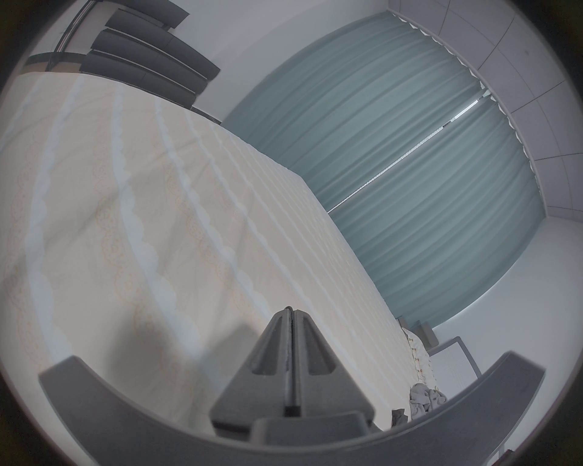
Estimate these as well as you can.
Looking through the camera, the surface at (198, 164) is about 0.20m away.
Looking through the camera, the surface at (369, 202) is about 1.28m away.
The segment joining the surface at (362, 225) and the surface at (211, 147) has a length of 1.33m.
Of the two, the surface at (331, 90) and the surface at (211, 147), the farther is the surface at (331, 90).
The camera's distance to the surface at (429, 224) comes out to 1.12m.
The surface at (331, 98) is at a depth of 1.26m.
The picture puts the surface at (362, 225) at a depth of 1.32m.
